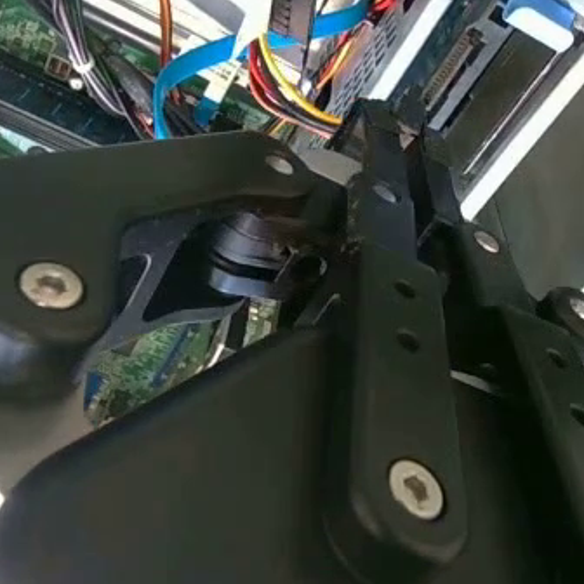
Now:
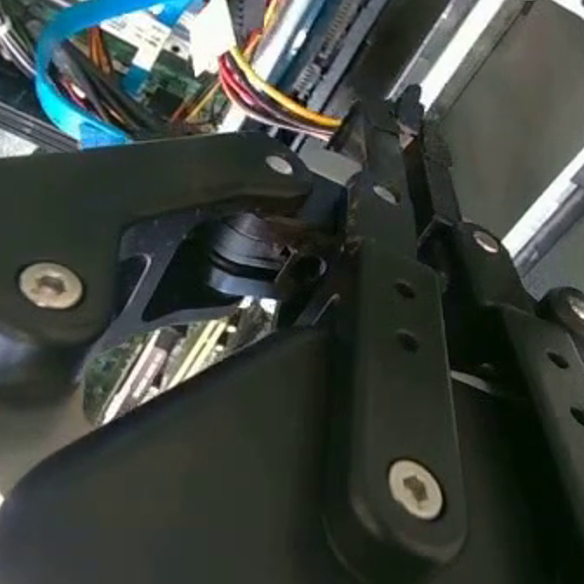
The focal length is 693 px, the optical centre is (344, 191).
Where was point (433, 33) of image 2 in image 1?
[533, 89]
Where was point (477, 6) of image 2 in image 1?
[577, 64]
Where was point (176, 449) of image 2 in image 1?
on the gripper
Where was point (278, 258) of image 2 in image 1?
moved
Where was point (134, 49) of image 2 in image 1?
[206, 82]
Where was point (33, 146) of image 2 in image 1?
hidden
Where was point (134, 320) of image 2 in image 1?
on the gripper
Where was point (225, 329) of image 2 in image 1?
hidden
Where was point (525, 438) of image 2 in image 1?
on the gripper
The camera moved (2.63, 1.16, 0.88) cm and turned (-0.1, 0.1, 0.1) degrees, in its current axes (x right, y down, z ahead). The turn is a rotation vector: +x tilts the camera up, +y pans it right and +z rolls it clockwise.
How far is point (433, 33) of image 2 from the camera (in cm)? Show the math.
Match in image 1: (533, 89)
Lens distortion: small
Without the rotation = (533, 89) rotated by (0.1, -0.1, -0.1) degrees = (532, 87)
Parallax in x = 532 − 433 = 99 px
Pixels from centre = 532 − 344 = 188 px
Depth = (focal length × move right − pixels from centre × move ahead) ÷ parallax = (693 × 2.63 − 188 × 0.88) ÷ 99 = (1822.59 − 165.44) ÷ 99 = 1657.15 ÷ 99 = 16.7 cm
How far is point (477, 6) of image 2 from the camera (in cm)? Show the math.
Match in image 1: (577, 64)
Lens distortion: small
Without the rotation = (577, 64) rotated by (0.1, -0.1, -0.1) degrees = (576, 62)
Parallax in x = 576 − 477 = 99 px
Pixels from centre = 576 − 344 = 232 px
Depth = (focal length × move right − pixels from centre × move ahead) ÷ parallax = (693 × 2.63 − 232 × 0.88) ÷ 99 = (1822.59 − 204.16) ÷ 99 = 1618.43 ÷ 99 = 16.3 cm
